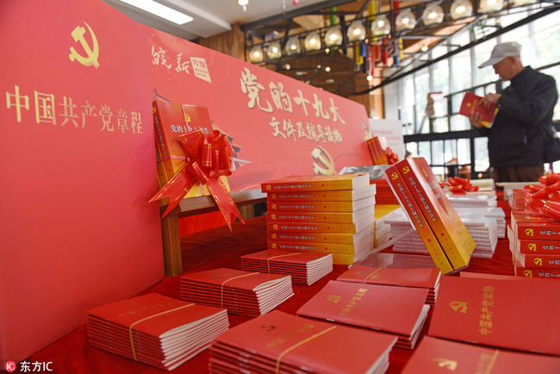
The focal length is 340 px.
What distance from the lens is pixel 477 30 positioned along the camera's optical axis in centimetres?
726

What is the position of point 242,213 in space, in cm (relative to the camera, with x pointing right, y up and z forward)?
(-48, -34, 441)

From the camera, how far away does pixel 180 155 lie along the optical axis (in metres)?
1.07

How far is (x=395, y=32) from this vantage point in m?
6.50

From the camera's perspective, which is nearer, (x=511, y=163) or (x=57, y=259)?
(x=57, y=259)

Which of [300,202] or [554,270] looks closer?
[554,270]

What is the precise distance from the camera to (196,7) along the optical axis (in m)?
5.37

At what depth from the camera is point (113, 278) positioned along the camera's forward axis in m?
0.87

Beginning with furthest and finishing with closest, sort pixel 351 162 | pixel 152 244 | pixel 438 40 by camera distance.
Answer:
1. pixel 438 40
2. pixel 351 162
3. pixel 152 244

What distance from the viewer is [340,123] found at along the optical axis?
115 inches

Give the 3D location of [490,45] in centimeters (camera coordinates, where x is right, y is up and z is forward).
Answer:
(579, 390, 942)

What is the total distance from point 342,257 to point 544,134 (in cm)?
260

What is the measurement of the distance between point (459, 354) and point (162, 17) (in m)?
5.24

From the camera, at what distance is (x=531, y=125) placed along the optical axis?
270 centimetres

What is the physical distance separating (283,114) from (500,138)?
80.6 inches

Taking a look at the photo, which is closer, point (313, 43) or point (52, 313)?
point (52, 313)

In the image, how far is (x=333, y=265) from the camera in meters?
1.12

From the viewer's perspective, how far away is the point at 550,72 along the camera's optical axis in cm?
756

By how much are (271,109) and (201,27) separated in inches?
192

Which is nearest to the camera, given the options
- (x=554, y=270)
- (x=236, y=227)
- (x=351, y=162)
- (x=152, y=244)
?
(x=554, y=270)

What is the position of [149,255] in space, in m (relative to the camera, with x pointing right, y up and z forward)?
(-0.38, -0.20, 1.00)

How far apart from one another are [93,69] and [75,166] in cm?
25

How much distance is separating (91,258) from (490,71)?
37.6 ft
